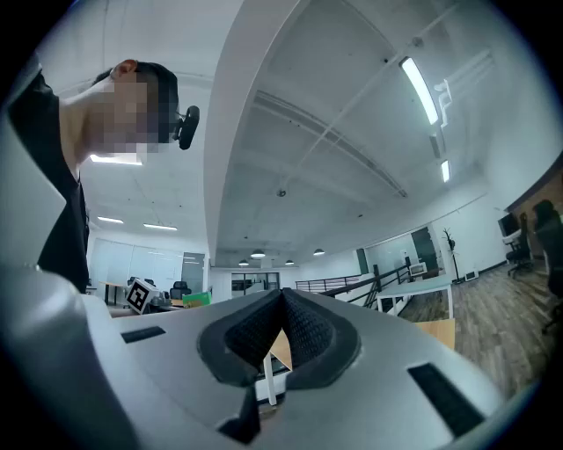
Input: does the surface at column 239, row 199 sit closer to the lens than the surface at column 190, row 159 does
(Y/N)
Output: N.
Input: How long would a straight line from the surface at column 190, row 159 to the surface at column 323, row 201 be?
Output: Roughly 12.9 ft.
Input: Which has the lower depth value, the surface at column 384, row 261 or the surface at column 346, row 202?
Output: The surface at column 346, row 202.
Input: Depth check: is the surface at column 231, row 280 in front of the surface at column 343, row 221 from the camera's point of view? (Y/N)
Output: N.
